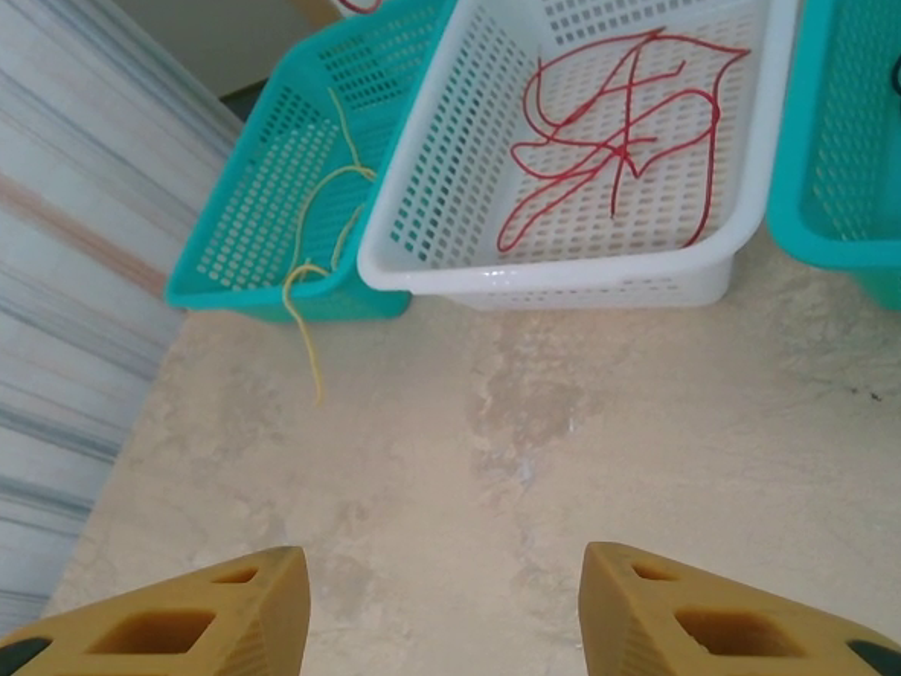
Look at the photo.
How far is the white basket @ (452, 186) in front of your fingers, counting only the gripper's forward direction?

43 cm

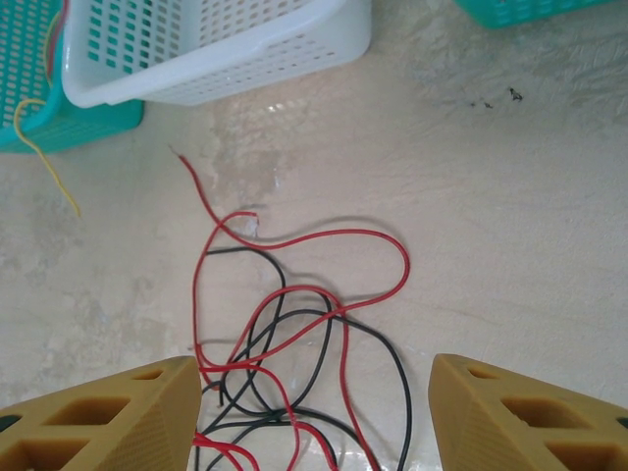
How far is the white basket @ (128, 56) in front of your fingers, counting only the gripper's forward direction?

31 cm

